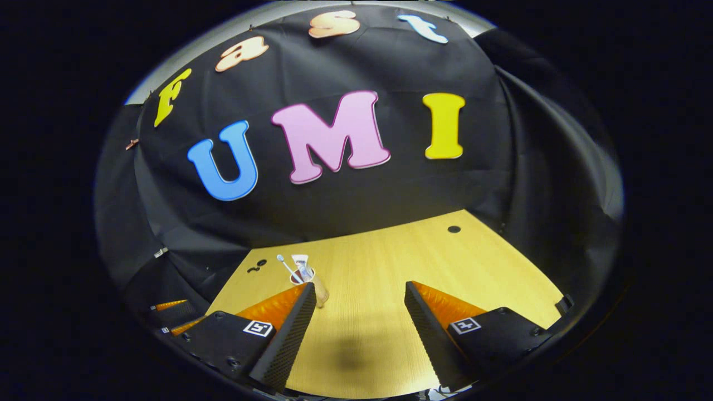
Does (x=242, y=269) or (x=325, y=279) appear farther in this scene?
(x=242, y=269)

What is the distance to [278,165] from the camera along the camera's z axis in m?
0.55

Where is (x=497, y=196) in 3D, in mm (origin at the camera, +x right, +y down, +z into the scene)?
(736, -55, 715)

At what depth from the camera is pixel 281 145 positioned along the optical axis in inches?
20.43

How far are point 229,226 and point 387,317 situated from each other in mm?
770

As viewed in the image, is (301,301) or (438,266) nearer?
(301,301)

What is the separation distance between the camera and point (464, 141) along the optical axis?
569 millimetres

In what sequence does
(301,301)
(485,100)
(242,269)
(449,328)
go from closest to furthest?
(449,328) → (301,301) → (485,100) → (242,269)

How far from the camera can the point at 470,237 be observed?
54.7cm

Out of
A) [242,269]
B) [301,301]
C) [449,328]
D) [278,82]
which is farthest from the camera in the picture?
[242,269]

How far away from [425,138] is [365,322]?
0.67 metres

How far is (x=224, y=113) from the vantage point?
0.42 metres

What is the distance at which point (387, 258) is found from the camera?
571 millimetres

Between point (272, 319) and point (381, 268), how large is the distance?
49.7 centimetres

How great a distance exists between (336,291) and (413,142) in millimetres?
604

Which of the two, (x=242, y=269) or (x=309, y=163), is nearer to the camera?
(x=309, y=163)

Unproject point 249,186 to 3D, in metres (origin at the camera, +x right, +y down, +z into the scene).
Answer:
(-0.395, -0.081, 0.574)

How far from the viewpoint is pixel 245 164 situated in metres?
0.53

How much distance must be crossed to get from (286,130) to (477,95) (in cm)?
76.0

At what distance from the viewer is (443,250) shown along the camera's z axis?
0.53m

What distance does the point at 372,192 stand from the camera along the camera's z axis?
25.80 inches

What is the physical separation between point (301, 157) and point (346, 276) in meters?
0.46

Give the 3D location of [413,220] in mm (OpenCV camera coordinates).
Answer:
(245, 72, 743)
